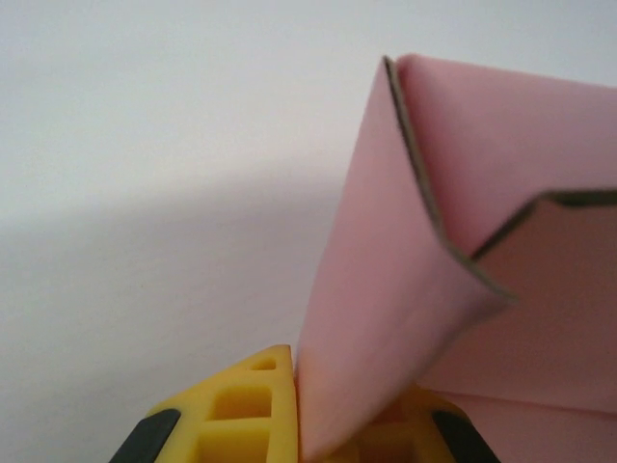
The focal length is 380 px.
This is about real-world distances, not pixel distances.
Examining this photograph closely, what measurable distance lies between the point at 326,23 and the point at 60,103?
18.1cm

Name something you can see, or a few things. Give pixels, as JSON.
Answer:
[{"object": "paper box", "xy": [502, 154]}]

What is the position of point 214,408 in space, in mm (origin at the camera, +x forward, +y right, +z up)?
(67, -16, -31)

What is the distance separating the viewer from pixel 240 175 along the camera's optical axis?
17.9 cm

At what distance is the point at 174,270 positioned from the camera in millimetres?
147

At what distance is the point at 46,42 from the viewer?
0.223m

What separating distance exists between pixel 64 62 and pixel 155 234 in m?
0.138

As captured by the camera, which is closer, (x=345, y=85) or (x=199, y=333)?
(x=199, y=333)

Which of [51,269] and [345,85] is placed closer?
[51,269]

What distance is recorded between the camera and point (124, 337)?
130 mm

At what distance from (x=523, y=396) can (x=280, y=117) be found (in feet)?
0.556

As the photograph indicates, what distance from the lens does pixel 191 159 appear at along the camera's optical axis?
182 mm

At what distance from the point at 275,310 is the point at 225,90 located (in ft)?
0.448

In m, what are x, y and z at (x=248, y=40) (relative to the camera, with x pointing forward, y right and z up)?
(0.247, -0.038, 0.126)

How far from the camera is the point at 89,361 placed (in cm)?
12.5

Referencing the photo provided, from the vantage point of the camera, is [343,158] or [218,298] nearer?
[218,298]

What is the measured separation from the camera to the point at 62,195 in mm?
162

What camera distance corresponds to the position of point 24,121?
0.185 metres
